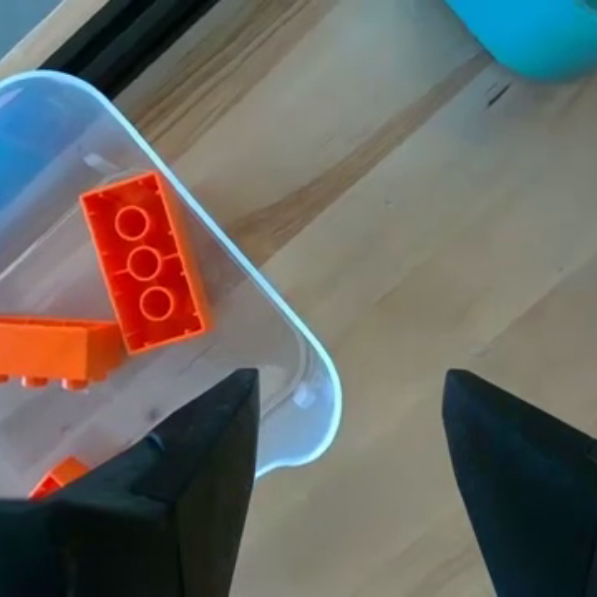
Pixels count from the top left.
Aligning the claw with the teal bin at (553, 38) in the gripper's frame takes 65 millimeters right and 76 millimeters up.
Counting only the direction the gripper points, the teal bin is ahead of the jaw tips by 89 millimeters.
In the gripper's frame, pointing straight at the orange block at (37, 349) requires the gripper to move down.
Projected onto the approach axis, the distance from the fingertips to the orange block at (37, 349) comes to 82 millimeters.
